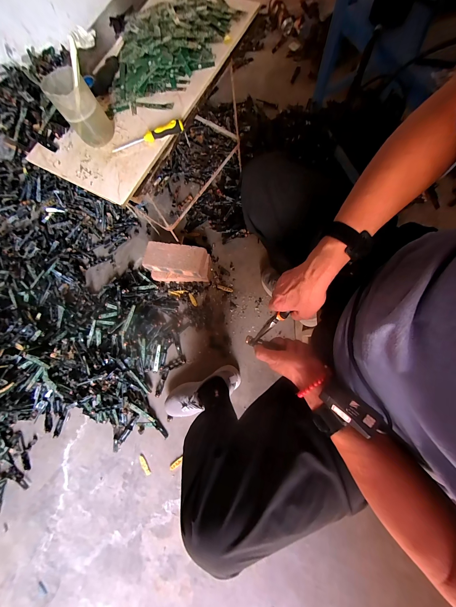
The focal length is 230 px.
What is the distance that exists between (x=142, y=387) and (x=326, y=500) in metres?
0.63

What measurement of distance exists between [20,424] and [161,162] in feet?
3.16

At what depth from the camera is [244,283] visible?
2.791 feet

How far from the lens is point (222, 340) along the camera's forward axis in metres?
0.81

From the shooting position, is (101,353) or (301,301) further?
(101,353)

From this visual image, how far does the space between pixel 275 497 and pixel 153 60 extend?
2.668 feet

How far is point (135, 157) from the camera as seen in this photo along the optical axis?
1.592 feet

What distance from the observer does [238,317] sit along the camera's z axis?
826mm

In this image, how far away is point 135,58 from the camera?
1.620 feet

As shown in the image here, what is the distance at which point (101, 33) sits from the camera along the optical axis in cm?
57.6

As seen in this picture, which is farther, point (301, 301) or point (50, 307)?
point (50, 307)

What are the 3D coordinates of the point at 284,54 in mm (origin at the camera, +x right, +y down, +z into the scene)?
(233, -1033, 945)

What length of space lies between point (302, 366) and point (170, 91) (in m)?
0.64

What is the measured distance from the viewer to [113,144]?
19.34 inches

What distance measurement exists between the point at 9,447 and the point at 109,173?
0.94 metres

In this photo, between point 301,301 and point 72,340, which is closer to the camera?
point 301,301

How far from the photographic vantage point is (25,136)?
51.6 centimetres

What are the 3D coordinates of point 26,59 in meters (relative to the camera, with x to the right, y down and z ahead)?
(-0.892, -1.081, 1.010)

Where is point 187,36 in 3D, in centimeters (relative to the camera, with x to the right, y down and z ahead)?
(-8.6, -56.4, 48.2)

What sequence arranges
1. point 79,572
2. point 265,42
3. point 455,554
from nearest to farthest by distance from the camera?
point 455,554 → point 79,572 → point 265,42

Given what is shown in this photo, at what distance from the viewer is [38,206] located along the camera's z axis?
3.210 feet

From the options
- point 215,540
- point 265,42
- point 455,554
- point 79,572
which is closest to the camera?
point 455,554

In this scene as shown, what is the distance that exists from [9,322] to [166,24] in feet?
3.11
